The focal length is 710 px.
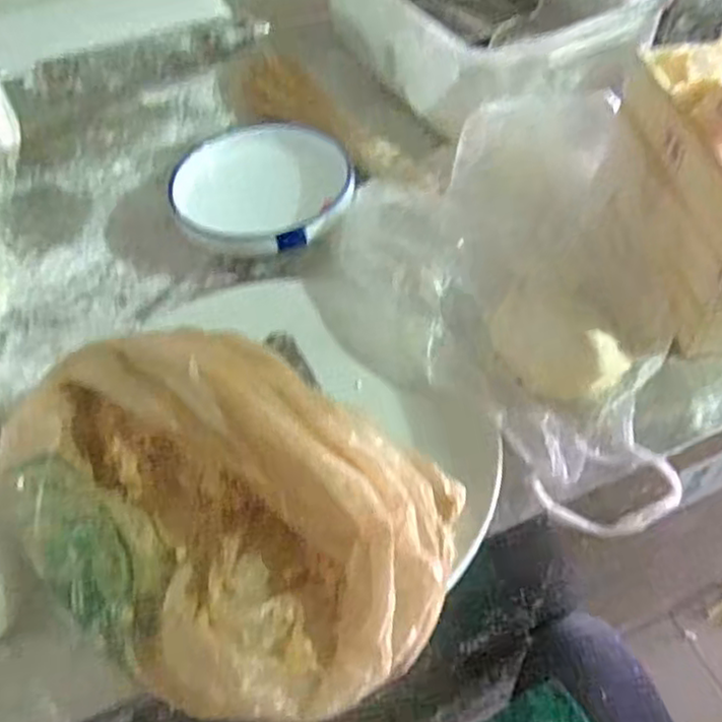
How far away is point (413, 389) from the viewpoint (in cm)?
48.6

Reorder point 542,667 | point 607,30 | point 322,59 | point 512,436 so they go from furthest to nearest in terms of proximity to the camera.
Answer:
1. point 322,59
2. point 542,667
3. point 607,30
4. point 512,436

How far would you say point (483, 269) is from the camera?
0.53 m

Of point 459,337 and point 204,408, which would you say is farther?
point 459,337

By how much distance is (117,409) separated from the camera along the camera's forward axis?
43.6 centimetres

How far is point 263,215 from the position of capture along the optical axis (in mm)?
624

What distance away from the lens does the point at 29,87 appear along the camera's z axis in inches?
25.09

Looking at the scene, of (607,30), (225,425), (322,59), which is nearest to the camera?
(225,425)

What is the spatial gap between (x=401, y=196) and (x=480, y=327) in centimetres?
13.0

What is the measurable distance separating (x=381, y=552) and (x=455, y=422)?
127 millimetres

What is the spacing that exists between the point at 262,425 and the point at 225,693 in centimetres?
13.5

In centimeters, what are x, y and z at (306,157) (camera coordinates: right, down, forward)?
(-5.2, -19.2, 66.5)

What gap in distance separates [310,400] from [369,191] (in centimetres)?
24.7

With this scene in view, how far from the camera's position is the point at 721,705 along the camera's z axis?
1114mm

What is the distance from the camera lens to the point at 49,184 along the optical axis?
706 mm

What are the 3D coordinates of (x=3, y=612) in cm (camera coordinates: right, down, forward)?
(-20.4, 14.3, 41.0)

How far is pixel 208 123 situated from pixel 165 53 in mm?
106

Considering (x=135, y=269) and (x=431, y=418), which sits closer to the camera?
(x=431, y=418)

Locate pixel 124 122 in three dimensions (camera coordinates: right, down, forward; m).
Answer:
(-0.257, -0.260, 0.770)

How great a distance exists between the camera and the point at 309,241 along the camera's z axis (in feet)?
1.89

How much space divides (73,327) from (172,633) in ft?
1.03

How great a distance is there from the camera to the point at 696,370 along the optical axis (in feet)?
1.66

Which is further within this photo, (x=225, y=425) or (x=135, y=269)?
(x=135, y=269)
